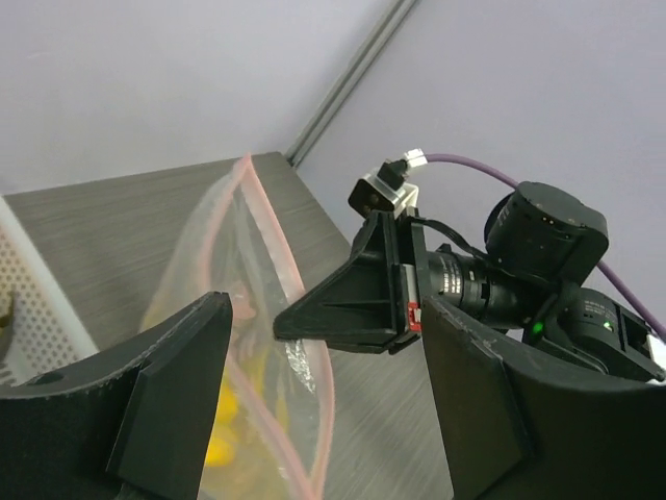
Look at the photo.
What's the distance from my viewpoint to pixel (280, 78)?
670 millimetres
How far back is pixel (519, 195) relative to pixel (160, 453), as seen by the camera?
194 millimetres
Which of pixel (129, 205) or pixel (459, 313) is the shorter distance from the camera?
pixel (459, 313)
